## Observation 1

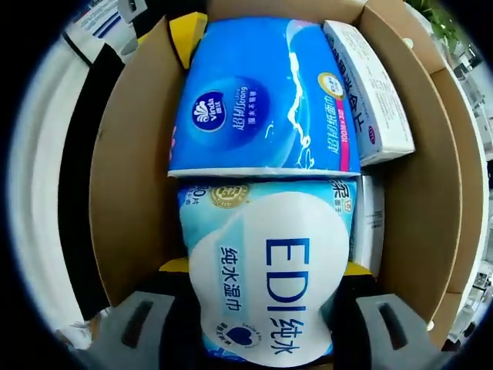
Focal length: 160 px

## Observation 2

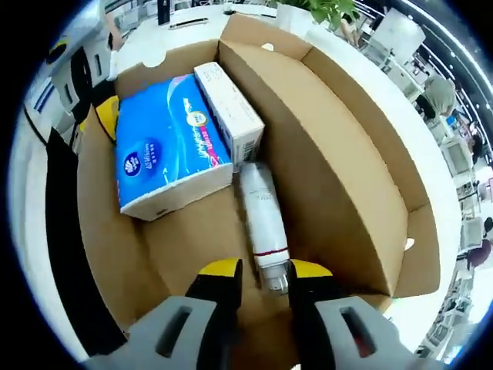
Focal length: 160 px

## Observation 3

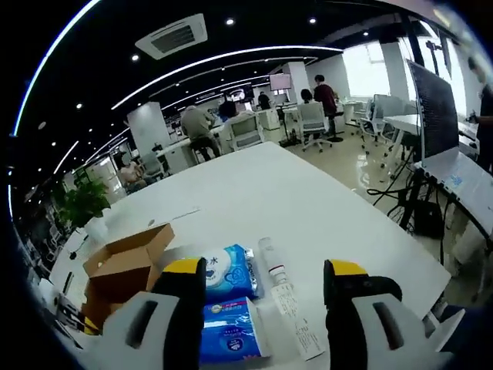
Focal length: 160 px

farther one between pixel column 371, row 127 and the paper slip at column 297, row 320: Pixel column 371, row 127
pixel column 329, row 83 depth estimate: 393.2 cm
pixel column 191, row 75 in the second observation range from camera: 13.7 cm
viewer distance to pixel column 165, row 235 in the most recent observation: 31.8 cm
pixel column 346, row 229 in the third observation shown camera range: 30.9 cm
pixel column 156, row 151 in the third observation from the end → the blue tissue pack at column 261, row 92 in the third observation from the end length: 6.4 cm
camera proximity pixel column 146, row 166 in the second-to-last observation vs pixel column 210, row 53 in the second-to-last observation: Pixel column 146, row 166 in the second-to-last observation
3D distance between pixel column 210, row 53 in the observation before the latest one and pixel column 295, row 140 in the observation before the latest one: 14.7 cm
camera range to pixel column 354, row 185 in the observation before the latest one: 8.7 cm
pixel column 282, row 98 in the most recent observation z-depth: 303.2 cm
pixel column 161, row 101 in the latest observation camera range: 450.2 cm
